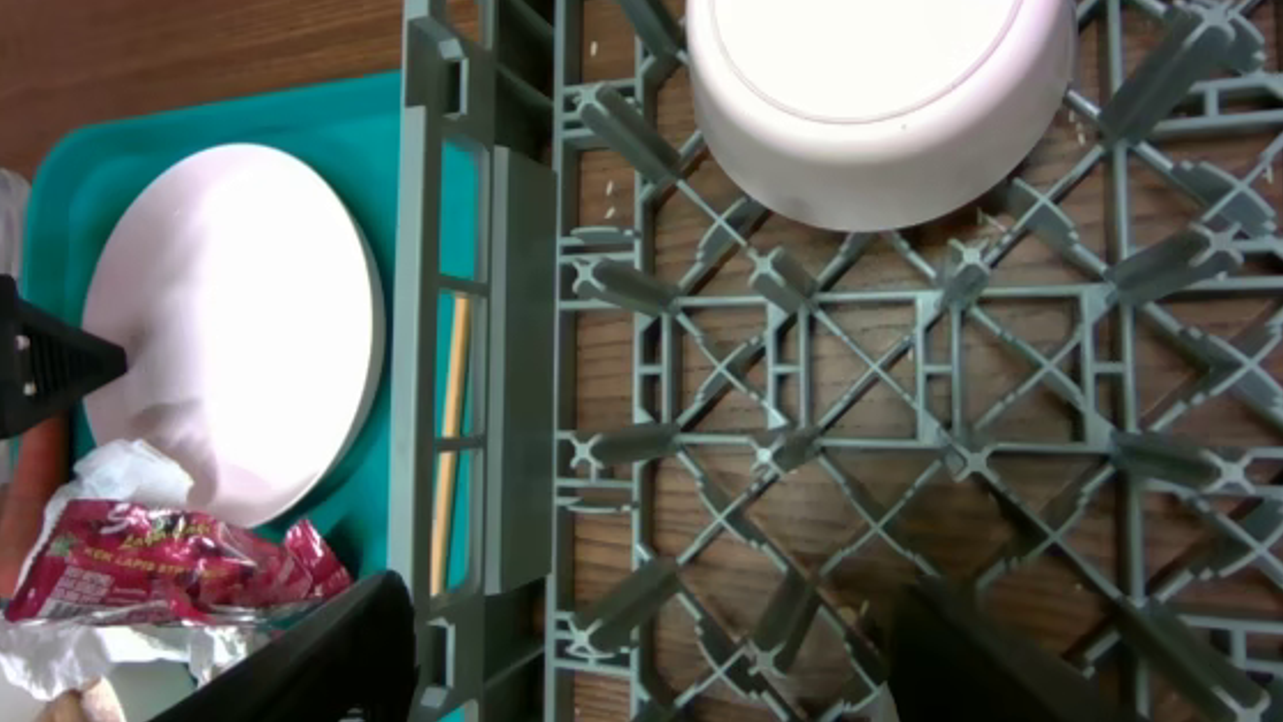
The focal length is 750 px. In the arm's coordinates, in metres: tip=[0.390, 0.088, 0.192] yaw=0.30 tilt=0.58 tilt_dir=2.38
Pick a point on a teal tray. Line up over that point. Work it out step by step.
Teal tray: pixel (327, 123)
Where the gripper would land: (810, 471)
Offset right in the image ≈ -0.234 m
Offset up in the image ≈ 0.160 m
Image right, in the arm's axes = (cos(yaw), sin(yaw)) = (cos(0.30), sin(0.30)) = (0.955, 0.296)
Image up, in the arm's axes = (-sin(yaw), cos(yaw)) = (-0.296, 0.955)
Move = offset right · image right + offset up · image up = -0.234 · (0.955, 0.296) + 0.160 · (-0.296, 0.955) = (-0.271, 0.084) m
Goal = tip + move = (0.390, 0.088) + (-0.271, 0.084) = (0.119, 0.172) m
Distance to move = √((-0.271)² + 0.084²) = 0.284 m
Lined up already (within 0.02 m)? 0.284 ≥ 0.02, so no
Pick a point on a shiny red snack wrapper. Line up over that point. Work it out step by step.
Shiny red snack wrapper: pixel (139, 564)
Where the gripper would land: (810, 471)
Offset right in the image ≈ -0.286 m
Offset up in the image ≈ -0.049 m
Image right, in the arm's axes = (cos(yaw), sin(yaw)) = (cos(0.30), sin(0.30)) = (0.955, 0.296)
Image up, in the arm's axes = (-sin(yaw), cos(yaw)) = (-0.296, 0.955)
Move = offset right · image right + offset up · image up = -0.286 · (0.955, 0.296) + (-0.049) · (-0.296, 0.955) = (-0.259, -0.131) m
Goal = tip + move = (0.390, 0.088) + (-0.259, -0.131) = (0.131, -0.043) m
Distance to move = √((-0.259)² + (-0.131)²) = 0.290 m
Lined up already (within 0.02 m)? 0.290 ≥ 0.02, so no
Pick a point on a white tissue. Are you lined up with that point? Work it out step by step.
White tissue: pixel (56, 654)
Where the gripper would land: (810, 471)
Offset right in the image ≈ -0.309 m
Offset up in the image ≈ -0.085 m
Image right, in the arm's axes = (cos(yaw), sin(yaw)) = (cos(0.30), sin(0.30)) = (0.955, 0.296)
Image up, in the arm's axes = (-sin(yaw), cos(yaw)) = (-0.296, 0.955)
Move = offset right · image right + offset up · image up = -0.309 · (0.955, 0.296) + (-0.085) · (-0.296, 0.955) = (-0.270, -0.173) m
Goal = tip + move = (0.390, 0.088) + (-0.270, -0.173) = (0.120, -0.085) m
Distance to move = √((-0.270)² + (-0.173)²) = 0.321 m
Lined up (within 0.02 m)? 0.321 ≥ 0.02, so no
